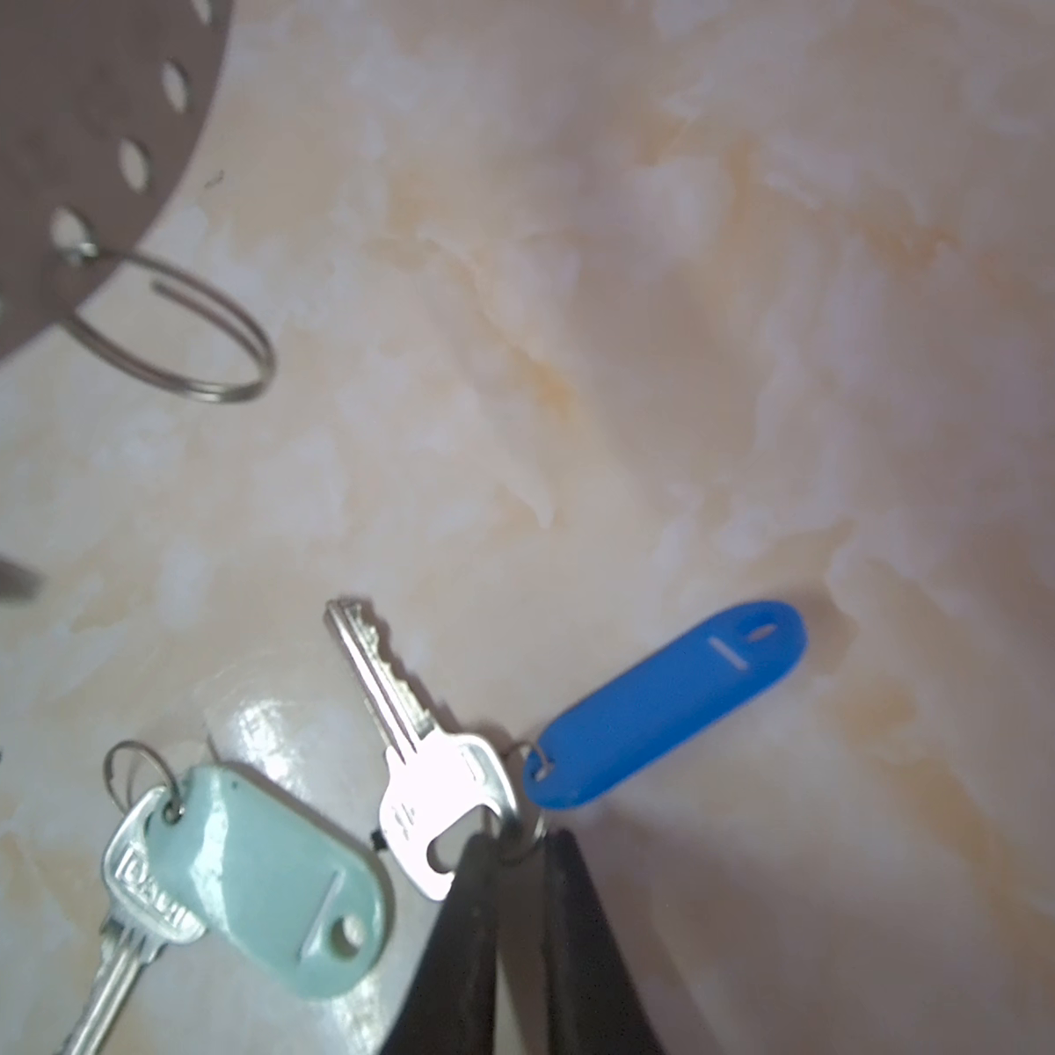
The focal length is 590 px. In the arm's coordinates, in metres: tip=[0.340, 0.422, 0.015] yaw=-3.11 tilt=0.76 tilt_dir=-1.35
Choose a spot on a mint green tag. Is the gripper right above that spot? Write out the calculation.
Mint green tag: pixel (266, 876)
Where the gripper would land: (524, 860)
Offset right in the image ≈ -0.047 m
Offset up in the image ≈ -0.006 m
Image right, in the arm's axes = (cos(yaw), sin(yaw)) = (cos(-3.11), sin(-3.11)) = (-1.000, -0.032)
Image up, in the arm's axes = (-sin(yaw), cos(yaw)) = (0.032, -1.000)
Move = offset right · image right + offset up · image up = -0.047 · (-1.000, -0.032) + (-0.006) · (0.032, -1.000) = (0.047, 0.008) m
Goal = tip + move = (0.340, 0.422) + (0.047, 0.008) = (0.387, 0.430) m
Distance to move = √(0.047² + 0.008²) = 0.048 m
Lined up (within 0.02 m)? 0.048 ≥ 0.02, so no
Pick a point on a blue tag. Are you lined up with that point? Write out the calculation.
Blue tag: pixel (735, 653)
Where the gripper would land: (524, 860)
Offset right in the image ≈ 0.035 m
Offset up in the image ≈ 0.031 m
Image right, in the arm's axes = (cos(yaw), sin(yaw)) = (cos(-3.11), sin(-3.11)) = (-1.000, -0.032)
Image up, in the arm's axes = (-sin(yaw), cos(yaw)) = (0.032, -1.000)
Move = offset right · image right + offset up · image up = 0.035 · (-1.000, -0.032) + 0.031 · (0.032, -1.000) = (-0.034, -0.032) m
Goal = tip + move = (0.340, 0.422) + (-0.034, -0.032) = (0.306, 0.390) m
Distance to move = √((-0.034)² + (-0.032)²) = 0.047 m
Lined up (within 0.02 m)? 0.047 ≥ 0.02, so no
